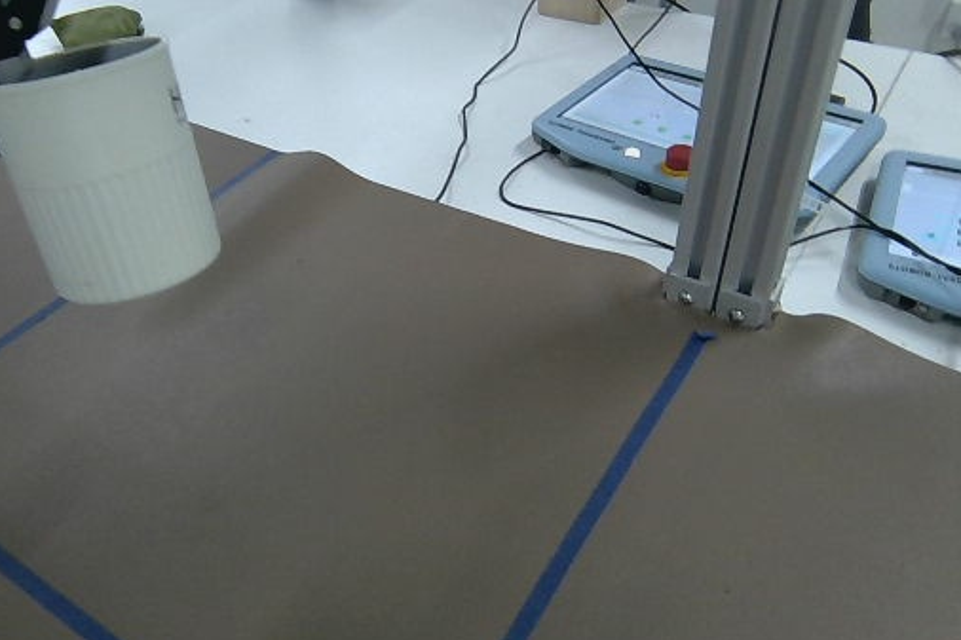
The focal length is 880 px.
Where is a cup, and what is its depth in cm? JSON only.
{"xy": [107, 188], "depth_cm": 39.6}
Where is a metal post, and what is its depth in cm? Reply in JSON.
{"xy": [768, 75], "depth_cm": 46.5}
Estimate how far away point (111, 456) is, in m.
0.52
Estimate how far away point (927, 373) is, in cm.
52.0
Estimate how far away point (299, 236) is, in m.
0.68
